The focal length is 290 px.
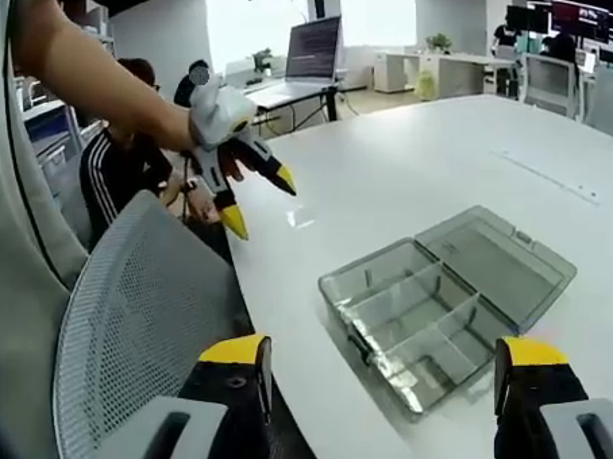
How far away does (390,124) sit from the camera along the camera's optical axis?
76.0 centimetres

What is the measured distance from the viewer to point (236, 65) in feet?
8.11

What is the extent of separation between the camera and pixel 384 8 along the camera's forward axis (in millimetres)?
3723

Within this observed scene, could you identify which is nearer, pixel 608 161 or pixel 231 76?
pixel 608 161

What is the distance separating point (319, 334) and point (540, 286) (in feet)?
0.80

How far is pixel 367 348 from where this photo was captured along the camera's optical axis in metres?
0.21

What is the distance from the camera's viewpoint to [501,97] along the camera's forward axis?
0.93 metres

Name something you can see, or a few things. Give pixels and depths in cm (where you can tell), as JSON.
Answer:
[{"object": "clear plastic compartment box", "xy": [438, 305]}, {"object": "grey mesh chair", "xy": [135, 331]}, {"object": "laptop", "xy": [315, 54], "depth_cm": 88.6}]

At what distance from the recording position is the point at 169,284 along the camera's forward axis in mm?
280

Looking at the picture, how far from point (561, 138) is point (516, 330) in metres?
0.74

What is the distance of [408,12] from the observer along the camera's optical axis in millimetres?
3794

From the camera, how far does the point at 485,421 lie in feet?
0.53

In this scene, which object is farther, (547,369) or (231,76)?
(231,76)

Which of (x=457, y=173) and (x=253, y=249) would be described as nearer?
(x=253, y=249)

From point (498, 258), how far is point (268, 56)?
3.04m

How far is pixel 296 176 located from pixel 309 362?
1.332ft

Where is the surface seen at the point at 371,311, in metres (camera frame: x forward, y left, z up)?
(0.248, -0.057, -0.075)

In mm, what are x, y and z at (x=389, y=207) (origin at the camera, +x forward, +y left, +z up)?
(434, -130, 35)
